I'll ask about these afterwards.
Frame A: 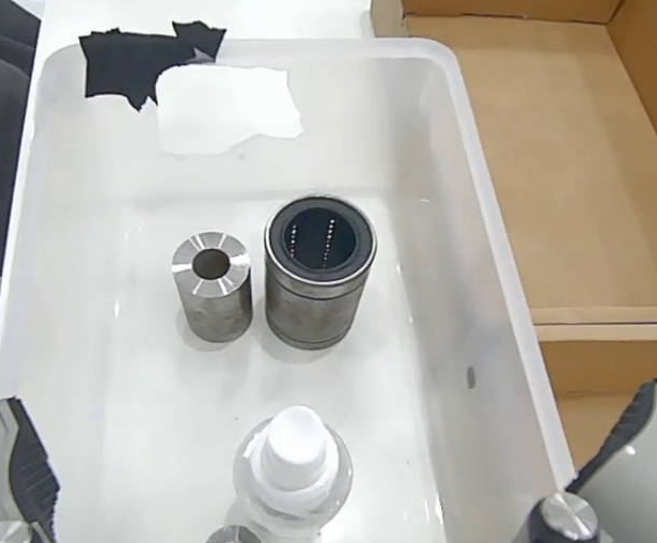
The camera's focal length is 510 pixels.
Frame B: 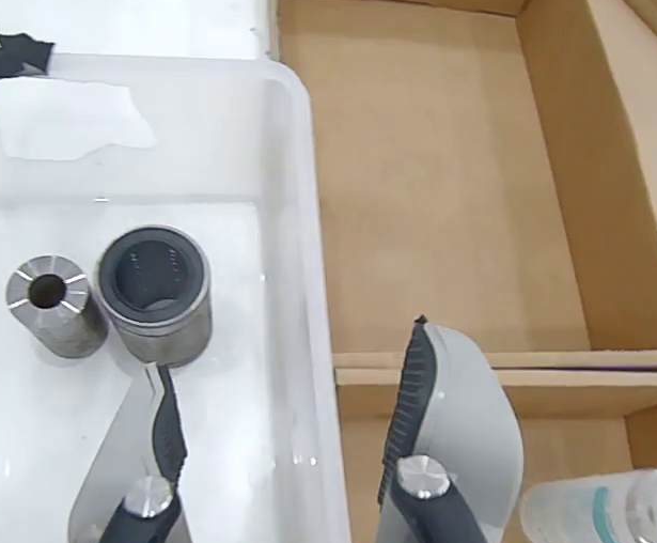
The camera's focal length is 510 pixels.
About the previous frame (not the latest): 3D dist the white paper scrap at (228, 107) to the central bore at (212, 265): 0.086 m
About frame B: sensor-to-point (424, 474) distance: 0.085 m
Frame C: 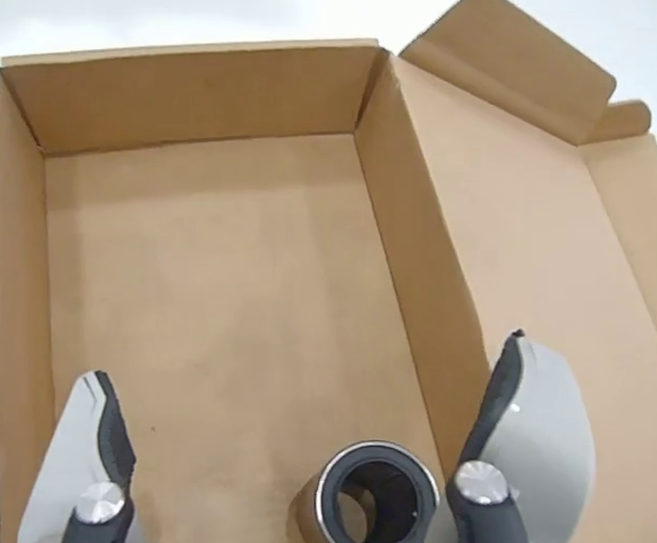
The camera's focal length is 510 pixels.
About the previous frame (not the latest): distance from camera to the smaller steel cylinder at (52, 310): 0.236 m
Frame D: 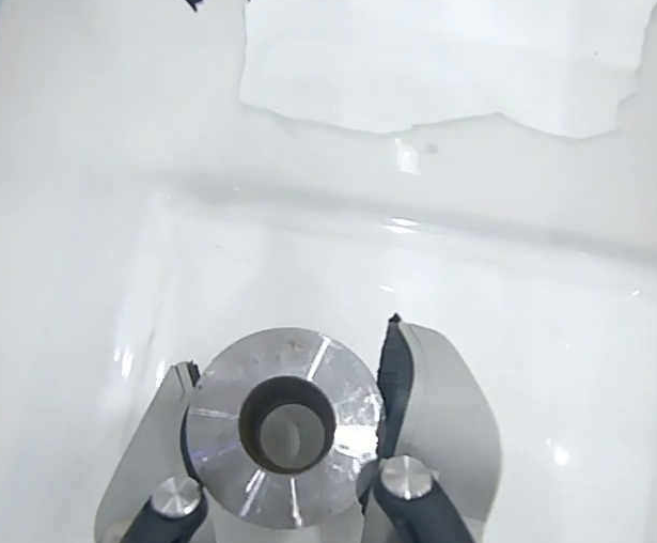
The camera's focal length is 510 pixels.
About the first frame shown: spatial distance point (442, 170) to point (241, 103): 0.110 m
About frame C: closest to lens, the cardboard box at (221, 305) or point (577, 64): the cardboard box at (221, 305)
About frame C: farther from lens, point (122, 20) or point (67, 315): point (122, 20)
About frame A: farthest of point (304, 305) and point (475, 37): point (475, 37)
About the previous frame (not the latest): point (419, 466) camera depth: 0.200 m
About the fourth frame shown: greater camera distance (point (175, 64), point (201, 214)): point (201, 214)
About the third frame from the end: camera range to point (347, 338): 0.307 m
